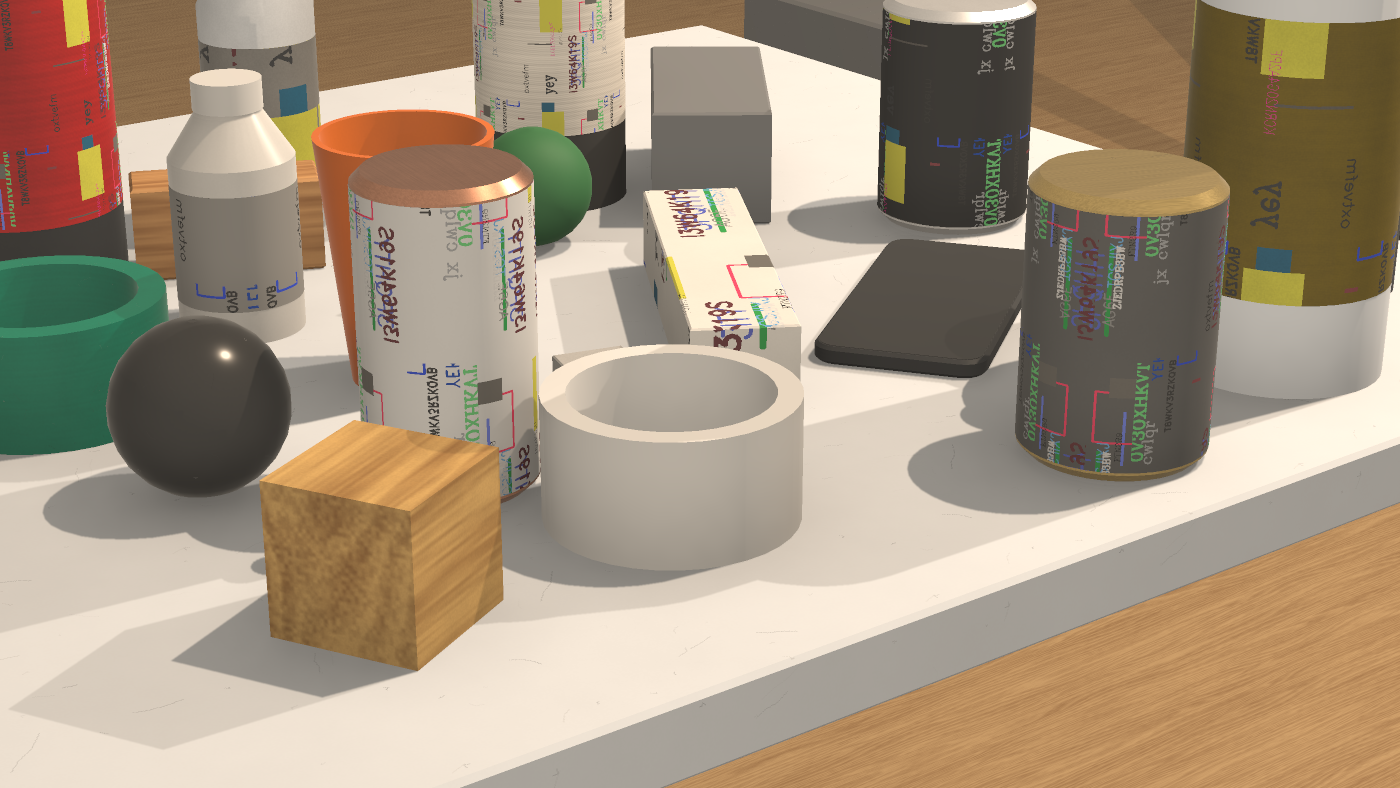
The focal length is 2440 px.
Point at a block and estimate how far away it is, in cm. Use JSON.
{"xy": [383, 543], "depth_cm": 76.4}
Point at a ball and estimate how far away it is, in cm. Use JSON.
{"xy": [198, 406], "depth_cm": 86.2}
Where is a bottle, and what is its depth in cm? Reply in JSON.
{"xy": [236, 209], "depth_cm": 102.5}
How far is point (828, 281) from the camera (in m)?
1.13
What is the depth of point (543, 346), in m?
1.05
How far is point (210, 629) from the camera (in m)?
0.80
